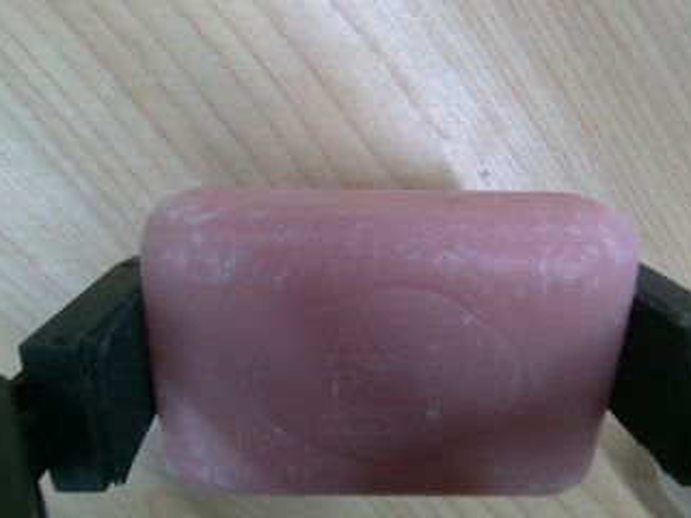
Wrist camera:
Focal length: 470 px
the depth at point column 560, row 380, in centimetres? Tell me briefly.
The range from the camera to point column 560, row 380 is 7.5 cm.
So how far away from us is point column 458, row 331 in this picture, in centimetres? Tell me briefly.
Seen from the camera, point column 458, row 331 lies at a depth of 7.0 cm.
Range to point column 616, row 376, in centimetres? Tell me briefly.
In camera coordinates, point column 616, row 376 has a depth of 8.1 cm.
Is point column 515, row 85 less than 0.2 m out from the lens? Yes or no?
Yes.
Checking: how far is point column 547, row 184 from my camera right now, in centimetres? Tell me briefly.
From the viewpoint of this photo, point column 547, row 184 is 12.1 cm away.
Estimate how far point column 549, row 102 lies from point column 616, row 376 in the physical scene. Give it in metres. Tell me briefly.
The straight-line distance between point column 616, row 376 and point column 549, row 102 is 0.068 m.
